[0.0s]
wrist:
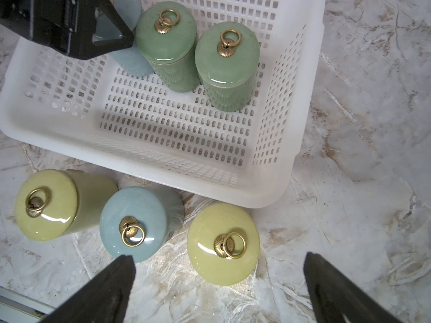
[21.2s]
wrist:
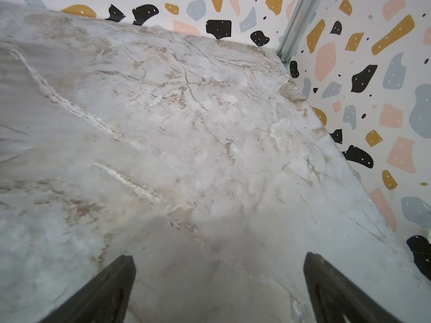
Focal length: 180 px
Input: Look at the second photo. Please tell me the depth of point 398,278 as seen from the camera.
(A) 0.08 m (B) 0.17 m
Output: B
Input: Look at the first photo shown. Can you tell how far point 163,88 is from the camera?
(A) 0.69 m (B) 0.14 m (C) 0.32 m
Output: C
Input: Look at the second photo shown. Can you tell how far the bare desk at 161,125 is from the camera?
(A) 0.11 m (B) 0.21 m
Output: B
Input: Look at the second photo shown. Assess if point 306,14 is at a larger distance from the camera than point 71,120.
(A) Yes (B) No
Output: A
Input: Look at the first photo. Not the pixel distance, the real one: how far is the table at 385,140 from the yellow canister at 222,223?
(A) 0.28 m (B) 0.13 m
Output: A
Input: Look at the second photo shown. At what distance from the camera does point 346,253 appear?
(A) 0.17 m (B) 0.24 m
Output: A
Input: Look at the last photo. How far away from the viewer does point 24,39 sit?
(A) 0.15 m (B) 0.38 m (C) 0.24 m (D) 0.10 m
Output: C
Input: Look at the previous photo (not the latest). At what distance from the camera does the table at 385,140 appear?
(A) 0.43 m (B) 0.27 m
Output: B
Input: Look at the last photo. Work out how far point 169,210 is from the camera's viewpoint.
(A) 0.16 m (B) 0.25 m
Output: A
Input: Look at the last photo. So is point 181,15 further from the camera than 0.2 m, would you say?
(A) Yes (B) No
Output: A
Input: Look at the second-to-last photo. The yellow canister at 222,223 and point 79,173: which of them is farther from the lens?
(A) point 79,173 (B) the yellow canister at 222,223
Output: A
